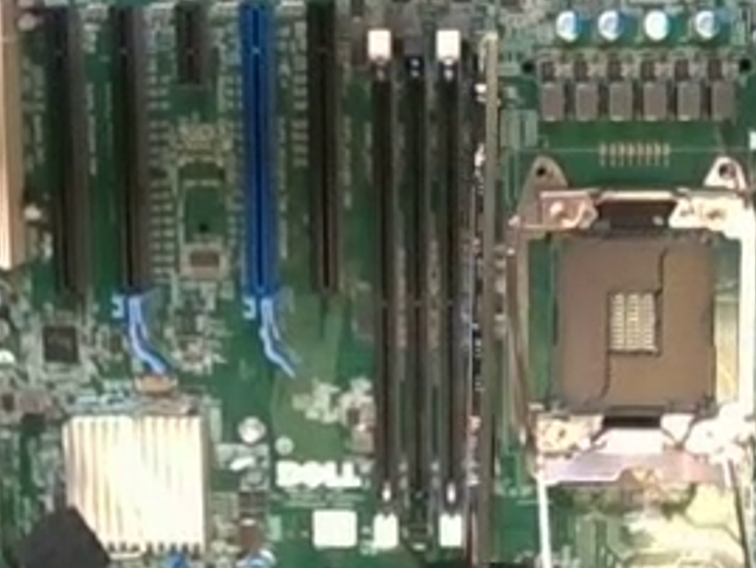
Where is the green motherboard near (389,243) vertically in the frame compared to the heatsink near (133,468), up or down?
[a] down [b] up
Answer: b
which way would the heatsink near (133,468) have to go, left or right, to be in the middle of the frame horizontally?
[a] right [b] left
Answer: a
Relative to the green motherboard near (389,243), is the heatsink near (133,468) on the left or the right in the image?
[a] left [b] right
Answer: a
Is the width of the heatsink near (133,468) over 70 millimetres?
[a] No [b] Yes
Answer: a
